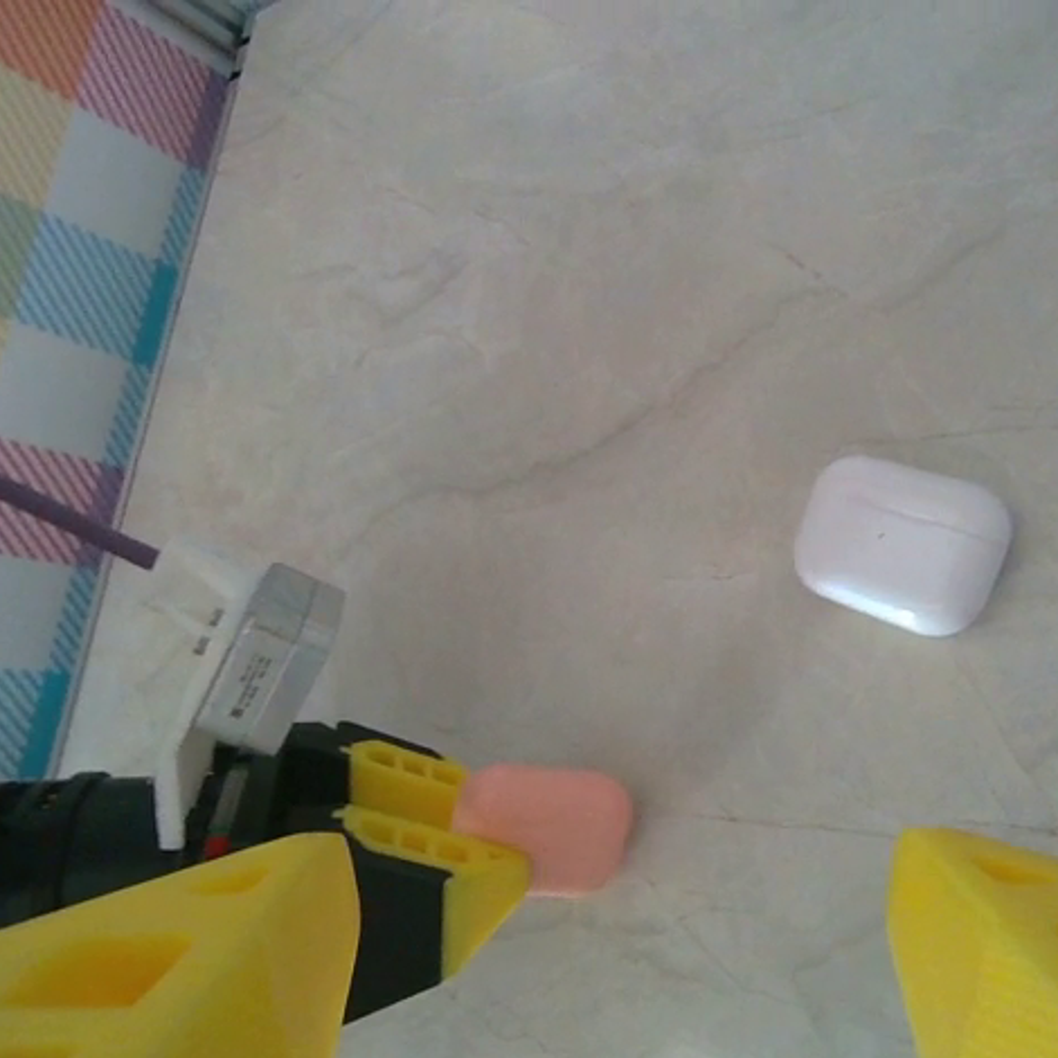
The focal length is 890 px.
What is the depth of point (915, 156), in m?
0.29
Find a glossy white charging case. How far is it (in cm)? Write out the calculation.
Pixel: (903, 543)
Endpoints: (804, 511), (998, 575)
Size in pixels = √((998 − 804)² + (575 − 511)²) = 204 px
Physical size ≈ 5.9 cm
Depth = focal length × physical size / size in pixels = 890 × 5.9 / 204 = 25.7 cm
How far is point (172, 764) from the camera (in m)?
0.23
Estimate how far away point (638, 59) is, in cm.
38.8
